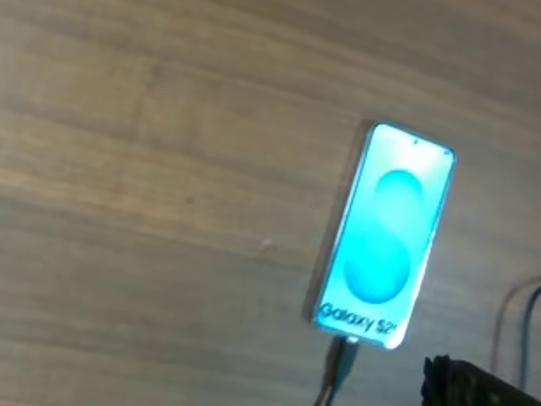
Query: I need to know which is nearer the camera, pixel (0, 115) or pixel (297, 345).
Result: Pixel (0, 115) sits closer.
Query: How far away does pixel (81, 97) sit from the point where this was shot?
Result: 33.0 cm or so.
Query: How far away from the viewer does pixel (144, 345) sit?
Result: It's about 35.3 cm away.
